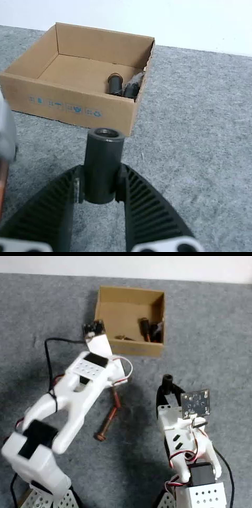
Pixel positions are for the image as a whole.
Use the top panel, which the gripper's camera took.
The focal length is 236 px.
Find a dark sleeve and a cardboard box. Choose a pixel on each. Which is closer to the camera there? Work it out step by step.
Dark sleeve: pixel (101, 165), depth ≈ 10.8 cm
Cardboard box: pixel (70, 107), depth ≈ 25.5 cm
Compare the depths: 10.8 < 25.5
Answer: dark sleeve
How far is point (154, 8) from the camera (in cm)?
39.2
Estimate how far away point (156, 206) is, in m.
0.095
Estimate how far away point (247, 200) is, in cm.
21.4
